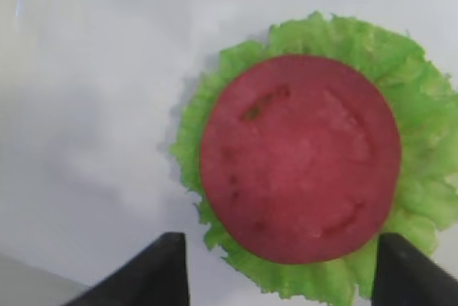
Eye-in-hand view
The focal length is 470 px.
Input: Tell me if the round red slice would slide into a 200 mm opening without touching the sides.
Output: yes
Input: Please report the distance between the lens and the round red slice. Reply in plain English.
Output: The estimated depth of the round red slice from the camera is 178 mm.
